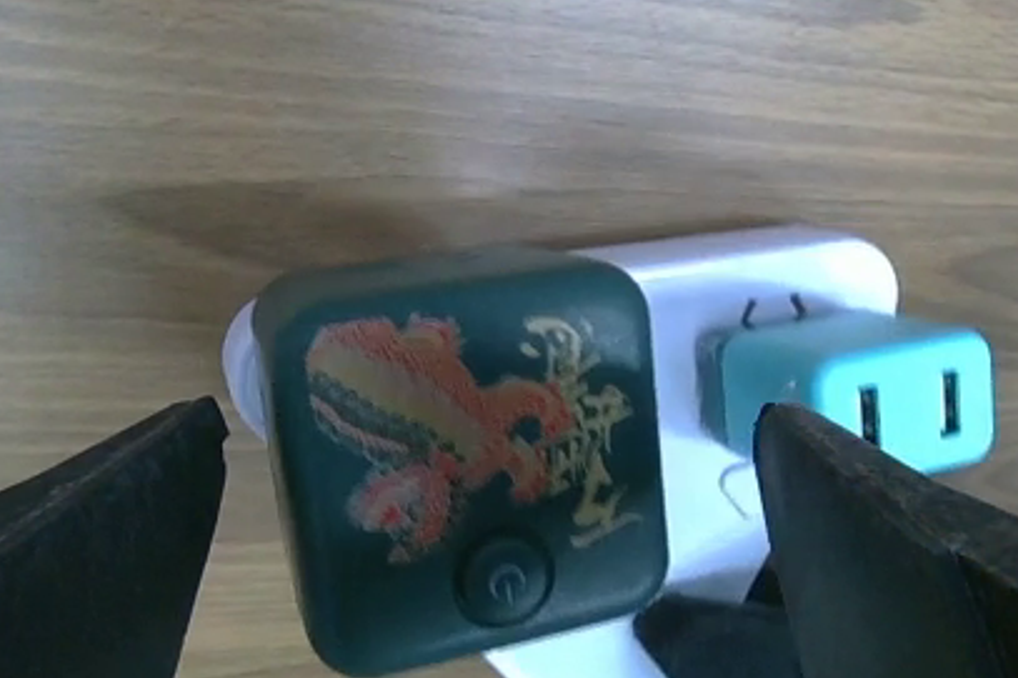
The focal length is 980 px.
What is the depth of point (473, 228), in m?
0.222
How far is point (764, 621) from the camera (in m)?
0.210
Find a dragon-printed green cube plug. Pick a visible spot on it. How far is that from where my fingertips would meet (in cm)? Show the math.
Where the fingertips would meet: pixel (488, 423), depth: about 14.9 cm
Dragon-printed green cube plug: pixel (461, 414), depth: about 14.0 cm
Ahead = object depth - fingertip depth = 14.0 - 14.9 = -0.9 cm
Right of the fingertips: about -0.4 cm
Down from the fingertips: about -0.2 cm
Straight-line distance = sqrt(ahead^2 + right^2 + down^2) = sqrt((-0.9)^2 + (-0.4)^2 + (-0.2)^2) = 1.0 cm
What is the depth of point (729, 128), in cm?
23.5
